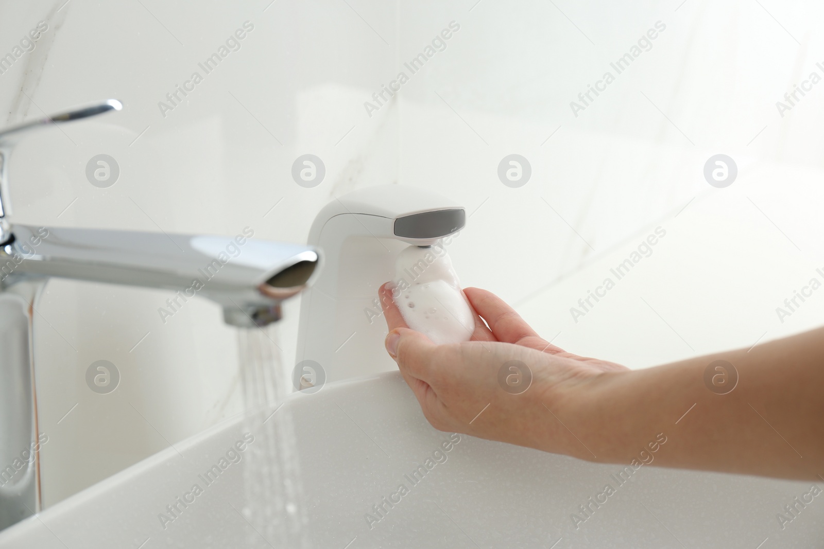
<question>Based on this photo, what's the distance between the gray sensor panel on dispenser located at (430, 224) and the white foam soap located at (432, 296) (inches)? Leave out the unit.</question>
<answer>2.0</answer>
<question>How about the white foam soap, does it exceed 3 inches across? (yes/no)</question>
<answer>no</answer>
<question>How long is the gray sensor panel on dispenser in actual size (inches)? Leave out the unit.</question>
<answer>1.8</answer>
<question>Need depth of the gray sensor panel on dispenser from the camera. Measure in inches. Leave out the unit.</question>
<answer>20.5</answer>
